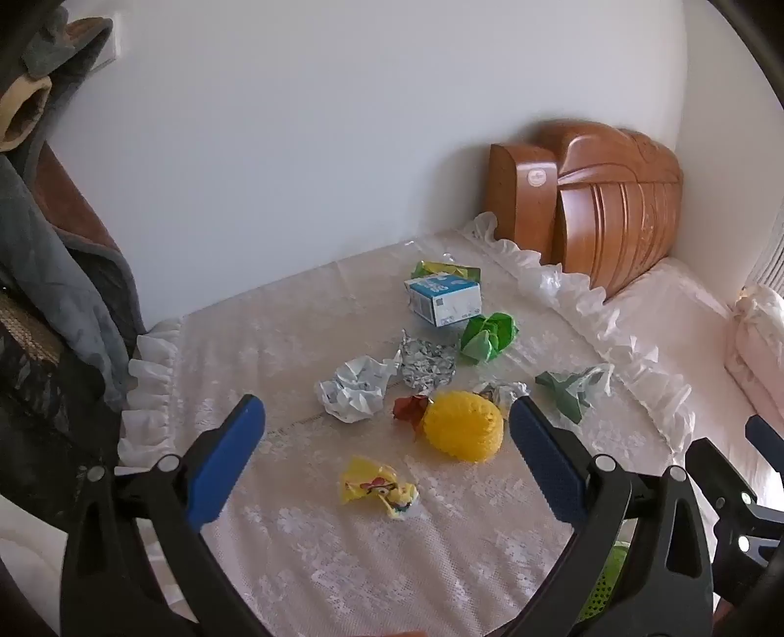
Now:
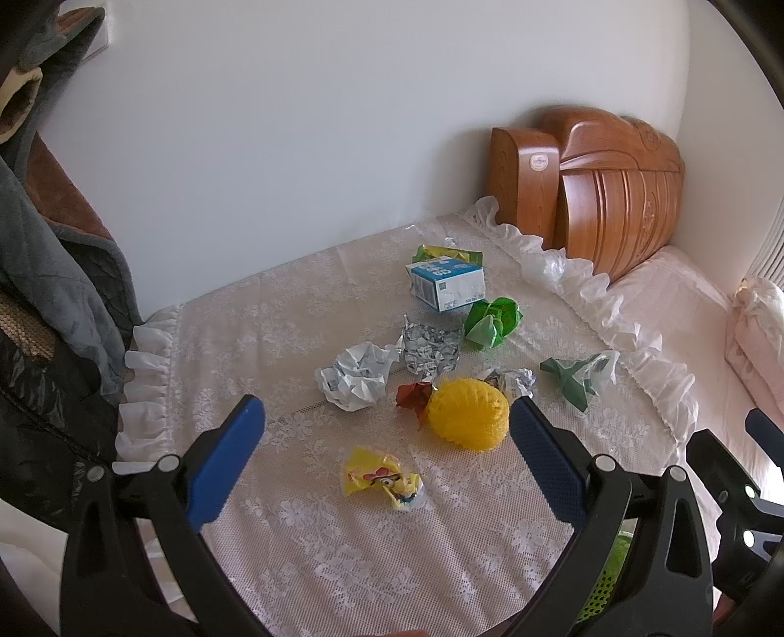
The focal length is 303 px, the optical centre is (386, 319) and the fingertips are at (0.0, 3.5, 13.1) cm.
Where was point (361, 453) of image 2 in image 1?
[358, 463]
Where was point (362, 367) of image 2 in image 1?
[360, 380]
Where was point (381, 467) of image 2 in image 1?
[377, 477]
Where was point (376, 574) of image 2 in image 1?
[371, 580]
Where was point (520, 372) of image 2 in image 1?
[514, 385]
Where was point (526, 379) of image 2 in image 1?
[519, 393]
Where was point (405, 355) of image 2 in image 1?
[403, 368]
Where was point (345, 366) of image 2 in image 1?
[344, 379]
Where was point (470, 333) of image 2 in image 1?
[465, 348]
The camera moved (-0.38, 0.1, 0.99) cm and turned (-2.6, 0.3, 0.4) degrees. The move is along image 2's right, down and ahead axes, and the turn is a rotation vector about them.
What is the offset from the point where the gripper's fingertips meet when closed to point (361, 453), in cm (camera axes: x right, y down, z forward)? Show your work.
Match in image 1: (358, 463)
Lens distortion: small
With the camera's turn undone = (358, 463) rotated by (2.6, -0.3, -0.4) degrees = (358, 447)
Disparity in y = 447 - 453 = -6 px, too small to triangulate
Depth: about 24.6 cm
Right of the camera: about -2.2 cm
Down from the camera: about 11.7 cm
From the fingertips = (right, down, depth) - fingertips = (-2.2, 11.7, 24.6) - (0.0, 3.5, 13.1) = (-2.2, 8.2, 11.5) cm
Between the fingers? no
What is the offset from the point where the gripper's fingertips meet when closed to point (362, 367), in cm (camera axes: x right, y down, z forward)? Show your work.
Match in image 1: (360, 380)
Lens distortion: small
With the camera's turn undone = (360, 380) rotated by (2.6, -0.3, -0.4) degrees = (359, 366)
Disparity in x = 359 - 362 = -3 px, too small to triangulate
Depth: about 31.5 cm
Right of the camera = (x - centre x) * depth / focal length = (362 - 386) * 31.5 / 303 = -2.5 cm
Down from the camera = (y - centre y) * depth / focal length = (367 - 319) * 31.5 / 303 = 5.0 cm
From the fingertips = (right, down, depth) - fingertips = (-2.5, 5.0, 31.5) - (0.0, 3.5, 13.1) = (-2.5, 1.5, 18.4) cm
Between the fingers? no
